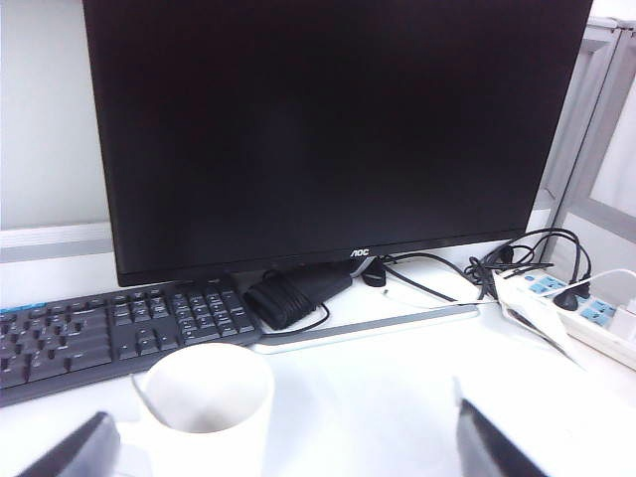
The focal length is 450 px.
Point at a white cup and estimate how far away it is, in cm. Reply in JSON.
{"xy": [211, 392], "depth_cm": 34.5}
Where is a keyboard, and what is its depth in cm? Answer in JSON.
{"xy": [63, 345], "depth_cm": 45.6}
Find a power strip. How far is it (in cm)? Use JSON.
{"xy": [586, 323], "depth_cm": 68.2}
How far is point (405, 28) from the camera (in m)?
0.448
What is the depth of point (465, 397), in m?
0.482
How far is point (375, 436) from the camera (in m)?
0.425
